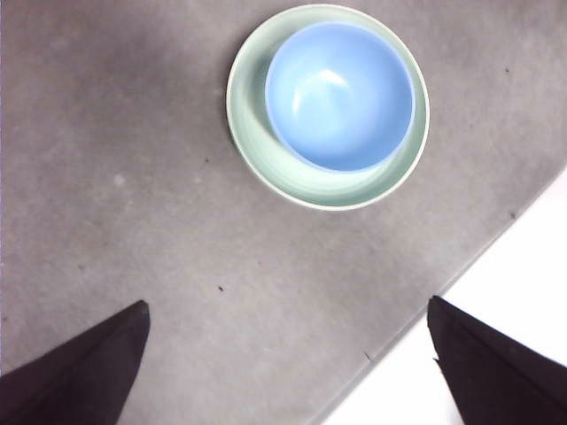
- Checking: how far is the plate at [266, 155] from the bowl at [339, 93]?
- Approx. 10.1 cm
- Checking: how far is pixel [202, 127] from pixel [450, 42]?
- Approx. 28.5 cm
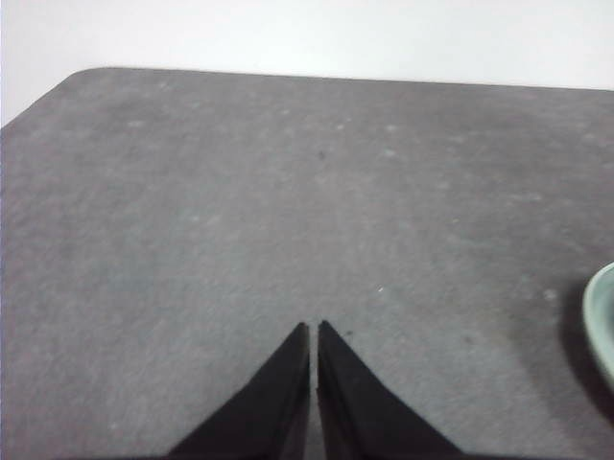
- Checking: how far is pixel [114, 39] from pixel [272, 212]?
- Approx. 44.6 cm
- Checking: how far is pixel [385, 400] from pixel [177, 407]?
- Approx. 17.0 cm
